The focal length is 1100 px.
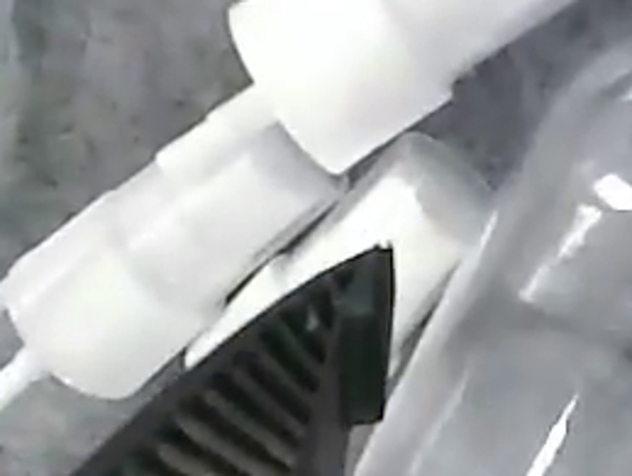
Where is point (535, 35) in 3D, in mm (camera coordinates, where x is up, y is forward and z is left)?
(27, 142, -29)

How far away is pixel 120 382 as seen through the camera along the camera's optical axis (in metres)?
0.169

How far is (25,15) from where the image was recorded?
6.50 inches

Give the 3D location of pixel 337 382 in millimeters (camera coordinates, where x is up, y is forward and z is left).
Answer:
(-14, 115, -2)

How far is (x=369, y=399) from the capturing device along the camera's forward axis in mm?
120

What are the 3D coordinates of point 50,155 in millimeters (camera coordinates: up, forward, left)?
(13, 173, 39)

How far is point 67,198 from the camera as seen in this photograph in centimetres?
17.5

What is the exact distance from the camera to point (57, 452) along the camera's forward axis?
0.629 ft

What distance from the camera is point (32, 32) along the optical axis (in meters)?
0.166

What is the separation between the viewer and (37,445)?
0.628 feet

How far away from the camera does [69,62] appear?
16.6cm

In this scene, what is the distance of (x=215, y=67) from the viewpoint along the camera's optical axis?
0.160m
